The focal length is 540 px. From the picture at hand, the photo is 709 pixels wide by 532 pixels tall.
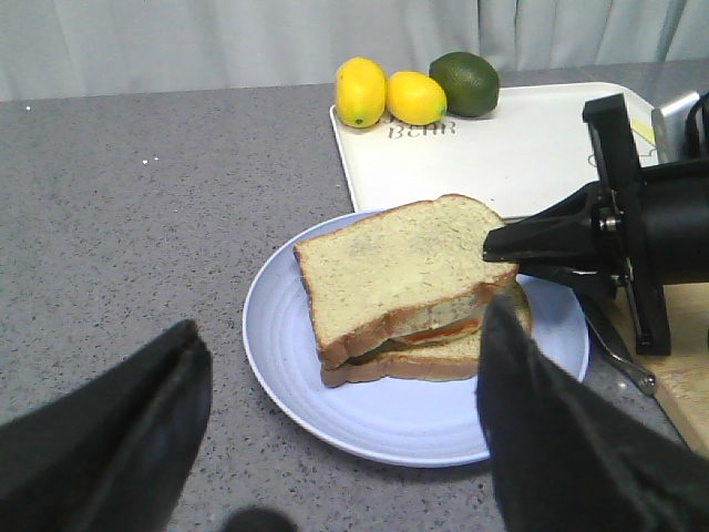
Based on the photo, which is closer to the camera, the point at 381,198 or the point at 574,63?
the point at 381,198

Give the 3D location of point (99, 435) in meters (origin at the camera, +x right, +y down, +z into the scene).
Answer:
(-0.034, 0.025, 0.072)

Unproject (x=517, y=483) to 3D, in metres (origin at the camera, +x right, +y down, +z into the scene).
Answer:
(0.028, 0.042, 0.094)

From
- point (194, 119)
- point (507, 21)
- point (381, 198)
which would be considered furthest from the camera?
point (507, 21)

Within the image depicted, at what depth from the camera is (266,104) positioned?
2.255 ft

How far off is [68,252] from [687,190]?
0.449m

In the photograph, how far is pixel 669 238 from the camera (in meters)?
0.276

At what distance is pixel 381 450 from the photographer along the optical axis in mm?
305

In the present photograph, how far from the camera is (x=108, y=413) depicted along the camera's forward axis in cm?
7.5

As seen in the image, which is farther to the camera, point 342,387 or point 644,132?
point 644,132

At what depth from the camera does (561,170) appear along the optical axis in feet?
1.822

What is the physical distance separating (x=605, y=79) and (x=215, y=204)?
56.1cm

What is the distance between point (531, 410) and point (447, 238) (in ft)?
0.899

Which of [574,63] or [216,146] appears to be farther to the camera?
[574,63]

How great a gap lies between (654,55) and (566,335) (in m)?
0.632

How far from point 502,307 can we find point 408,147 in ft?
1.633

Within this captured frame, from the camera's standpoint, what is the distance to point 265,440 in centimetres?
32.2

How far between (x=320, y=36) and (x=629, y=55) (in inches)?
17.83

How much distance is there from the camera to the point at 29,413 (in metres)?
0.074

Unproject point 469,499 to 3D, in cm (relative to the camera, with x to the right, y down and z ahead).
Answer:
(6.1, 13.9, 29.5)

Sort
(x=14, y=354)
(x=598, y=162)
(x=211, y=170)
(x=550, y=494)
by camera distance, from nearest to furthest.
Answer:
(x=550, y=494) < (x=598, y=162) < (x=14, y=354) < (x=211, y=170)

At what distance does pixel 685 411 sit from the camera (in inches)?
12.44

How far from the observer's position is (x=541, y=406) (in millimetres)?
88
